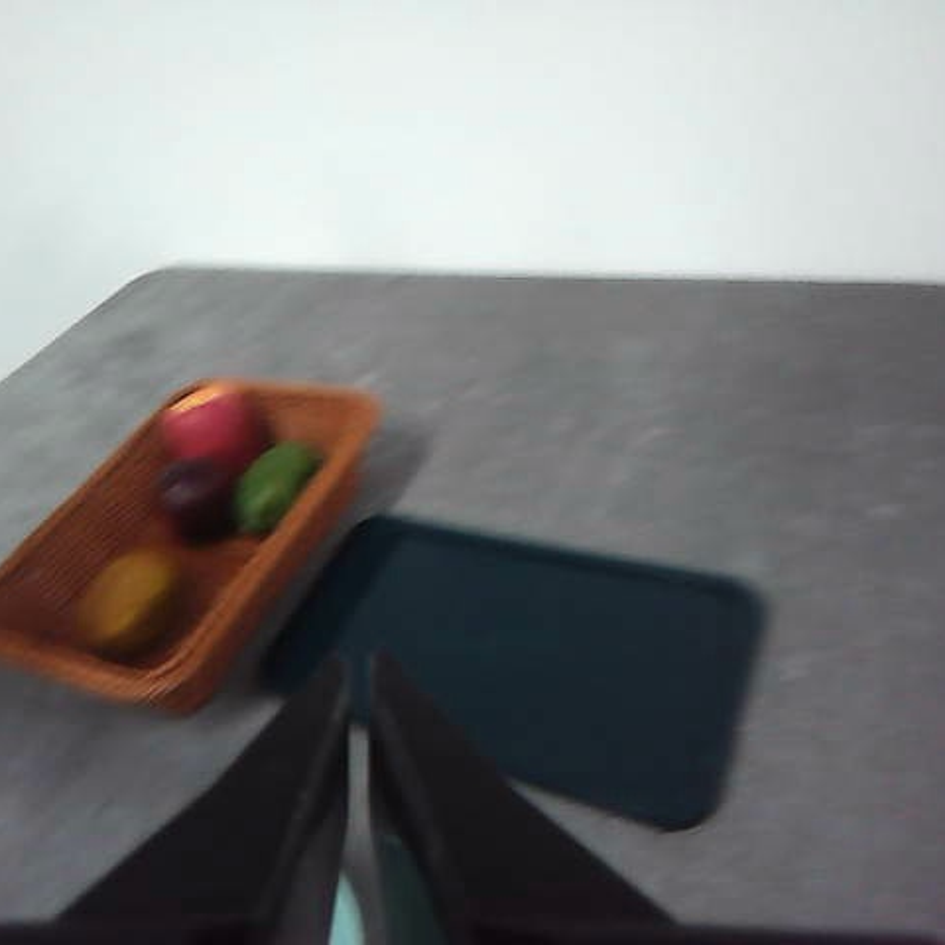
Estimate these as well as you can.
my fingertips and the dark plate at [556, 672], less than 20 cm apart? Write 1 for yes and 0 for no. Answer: 0
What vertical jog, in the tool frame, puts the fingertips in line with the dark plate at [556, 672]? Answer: 21.4 cm down
